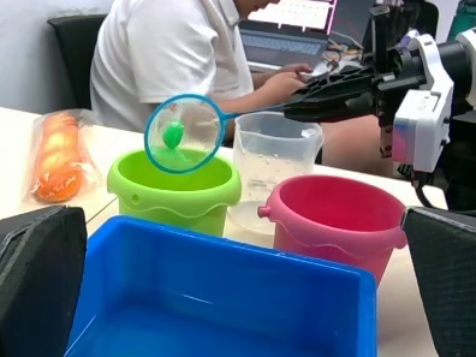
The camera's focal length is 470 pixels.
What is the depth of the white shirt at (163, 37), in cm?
96.8
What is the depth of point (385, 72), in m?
0.35
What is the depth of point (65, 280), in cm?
8.3
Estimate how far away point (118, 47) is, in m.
0.91
